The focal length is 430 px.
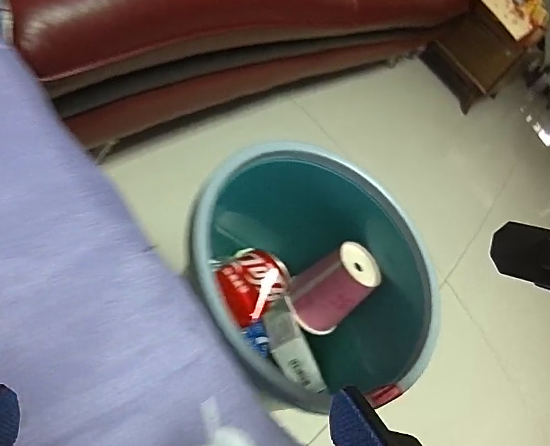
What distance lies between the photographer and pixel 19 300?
15.4 cm

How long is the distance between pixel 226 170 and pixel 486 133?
6.047 ft

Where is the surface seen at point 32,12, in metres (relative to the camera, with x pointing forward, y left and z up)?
(0.383, 0.254, 0.253)

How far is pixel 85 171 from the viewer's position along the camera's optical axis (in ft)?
0.673

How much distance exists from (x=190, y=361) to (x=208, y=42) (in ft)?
1.807

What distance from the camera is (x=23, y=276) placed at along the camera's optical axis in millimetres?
160

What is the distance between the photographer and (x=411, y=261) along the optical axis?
0.395 m

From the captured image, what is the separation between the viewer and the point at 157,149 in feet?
2.842

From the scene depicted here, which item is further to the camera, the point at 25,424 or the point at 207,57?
the point at 207,57

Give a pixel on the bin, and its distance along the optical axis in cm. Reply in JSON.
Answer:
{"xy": [413, 258], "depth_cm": 39.2}

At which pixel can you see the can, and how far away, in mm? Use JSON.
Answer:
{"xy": [249, 286], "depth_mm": 377}

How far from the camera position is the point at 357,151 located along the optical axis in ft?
3.865

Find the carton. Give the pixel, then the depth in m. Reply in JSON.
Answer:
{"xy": [291, 355], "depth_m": 0.393}

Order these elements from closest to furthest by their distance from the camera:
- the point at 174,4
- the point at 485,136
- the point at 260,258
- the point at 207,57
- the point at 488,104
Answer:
the point at 260,258 → the point at 174,4 → the point at 207,57 → the point at 485,136 → the point at 488,104

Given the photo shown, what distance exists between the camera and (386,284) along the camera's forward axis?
419 mm

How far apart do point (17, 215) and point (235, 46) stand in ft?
1.918

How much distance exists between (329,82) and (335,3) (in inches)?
20.68

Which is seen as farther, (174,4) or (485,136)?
(485,136)

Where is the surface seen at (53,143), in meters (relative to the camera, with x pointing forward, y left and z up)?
(0.202, 0.115, 0.046)

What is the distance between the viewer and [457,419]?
2.852 ft

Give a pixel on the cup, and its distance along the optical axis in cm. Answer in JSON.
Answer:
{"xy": [332, 288], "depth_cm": 40.9}
